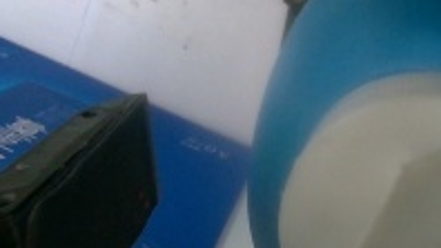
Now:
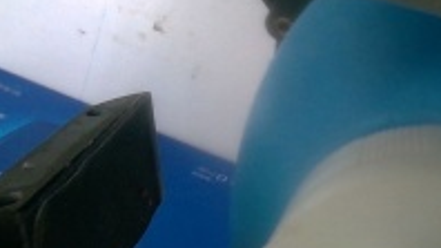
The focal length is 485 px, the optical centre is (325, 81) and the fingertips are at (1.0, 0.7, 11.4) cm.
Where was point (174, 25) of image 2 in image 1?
out of view
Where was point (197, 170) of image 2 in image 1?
[185, 140]
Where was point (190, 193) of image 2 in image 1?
[180, 162]
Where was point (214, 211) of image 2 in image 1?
[204, 180]
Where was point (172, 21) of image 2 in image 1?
out of view
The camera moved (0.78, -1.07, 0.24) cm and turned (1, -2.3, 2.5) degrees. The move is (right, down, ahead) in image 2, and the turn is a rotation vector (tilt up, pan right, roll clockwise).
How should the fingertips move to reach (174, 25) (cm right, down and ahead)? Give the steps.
In image 1: out of view, so can't triangulate
Estimated depth ≈ 34.6 cm
Right of the camera = (x - centre x) · depth / focal length = (174 - 325) · 34.6 / 485 = -10.8 cm
Down from the camera = (y - centre y) · depth / focal length = (25 - 81) · 34.6 / 485 = -4.0 cm
Offset = (right, down, depth) - fingertips = (-10.8, -4.0, 34.6) - (1.0, 0.7, 11.4) = (-11.8, -4.7, 23.2) cm
Is that point where the fingertips would close? no
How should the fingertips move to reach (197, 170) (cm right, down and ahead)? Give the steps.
In image 1: (185, 140)
Lens distortion: small
With the camera's turn undone = (185, 140) rotated by (-1, 2.3, -2.5) degrees = (208, 154)
Disparity in y = 154 - 170 = -16 px
Pixels from centre = 154 - 81 = 73 px
Depth = (focal length · move down - pixels from centre · move ahead) / disparity = (485 · (-1.07) - 73 · 0.24) / (-16) = (-518.95 - 17.52) / (-16) = -536.47 / (-16) = 33.5 cm
Right of the camera = (x - centre x) · depth / focal length = (197 - 325) · 33.5 / 485 = -8.8 cm
Down from the camera = (y - centre y) · depth / focal length = (170 - 81) · 33.5 / 485 = 6.1 cm
Offset = (right, down, depth) - fingertips = (-8.8, 6.1, 33.5) - (1.0, 0.7, 11.4) = (-9.8, 5.4, 22.1) cm
Is that point where the fingertips would close? no
